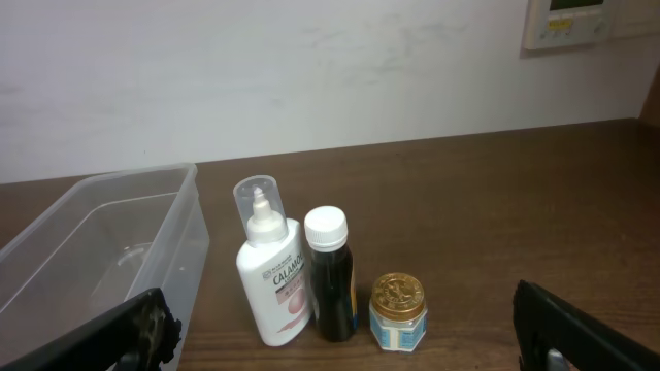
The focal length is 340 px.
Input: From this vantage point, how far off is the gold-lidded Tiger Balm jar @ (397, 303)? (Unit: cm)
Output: 23.9 cm.
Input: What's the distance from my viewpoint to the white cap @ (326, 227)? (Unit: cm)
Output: 22.8 cm.
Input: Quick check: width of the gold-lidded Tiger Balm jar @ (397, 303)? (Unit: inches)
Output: 1.6 in.
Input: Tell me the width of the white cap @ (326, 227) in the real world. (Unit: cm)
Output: 2.8 cm.
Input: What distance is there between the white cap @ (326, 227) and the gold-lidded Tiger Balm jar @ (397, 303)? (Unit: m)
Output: 0.077 m.
